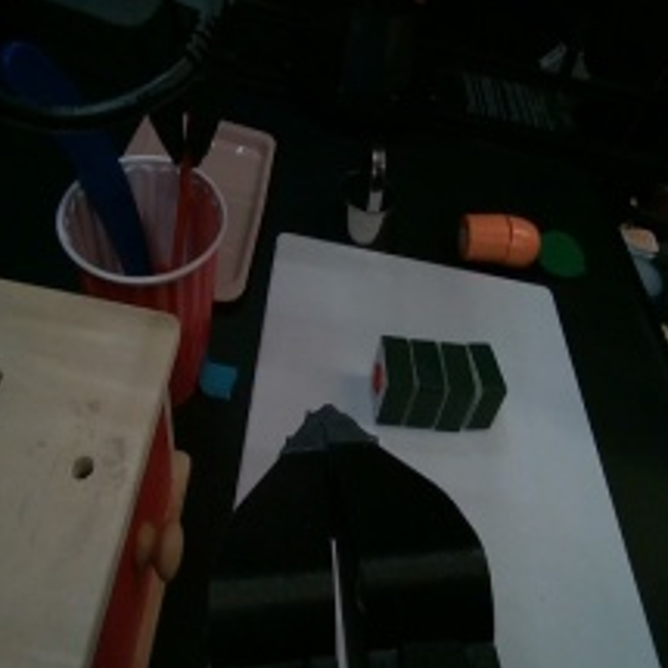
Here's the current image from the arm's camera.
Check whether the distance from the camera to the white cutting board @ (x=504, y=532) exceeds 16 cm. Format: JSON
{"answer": true}
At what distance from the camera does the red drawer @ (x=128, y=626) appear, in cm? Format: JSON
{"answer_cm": 21.5}
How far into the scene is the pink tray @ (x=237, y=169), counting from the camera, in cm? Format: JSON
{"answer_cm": 50.4}
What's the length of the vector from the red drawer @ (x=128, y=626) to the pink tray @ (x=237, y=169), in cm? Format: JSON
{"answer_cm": 37.1}
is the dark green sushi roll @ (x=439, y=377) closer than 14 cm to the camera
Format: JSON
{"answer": false}
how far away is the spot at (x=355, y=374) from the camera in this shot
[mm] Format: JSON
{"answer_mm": 374}
